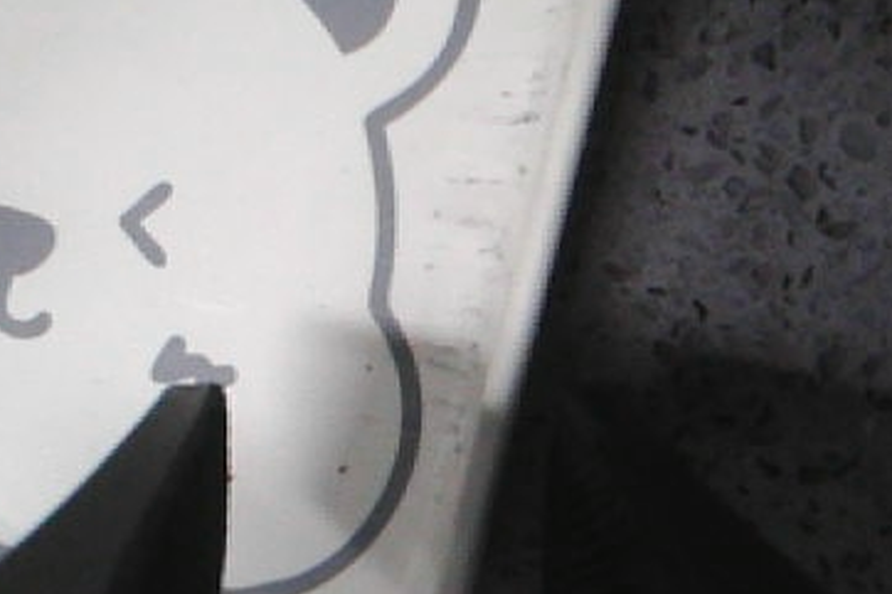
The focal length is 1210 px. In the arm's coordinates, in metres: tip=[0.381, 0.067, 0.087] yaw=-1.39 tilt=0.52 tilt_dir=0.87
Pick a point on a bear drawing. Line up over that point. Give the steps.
Bear drawing: pixel (25, 186)
Where the gripper would land: (420, 458)
Error right in the picture ≈ -0.049 m
Error up in the picture ≈ 0.028 m
Picture right, in the arm's axes = (cos(yaw), sin(yaw)) = (cos(-1.39), sin(-1.39)) = (0.180, -0.984)
Picture up, in the arm's axes = (-sin(yaw), cos(yaw)) = (0.984, 0.180)
Move = error right × picture right + error up × picture up = -0.049 × (0.180, -0.984) + 0.028 × (0.984, 0.180) = (0.019, 0.053) m
Target = tip + move = (0.381, 0.067) + (0.019, 0.053) = (0.400, 0.120) m
Distance to move = √(0.019² + 0.053²) = 0.056 m
Lined up before the move (within 0.02 m)? 0.056 ≥ 0.02, so no
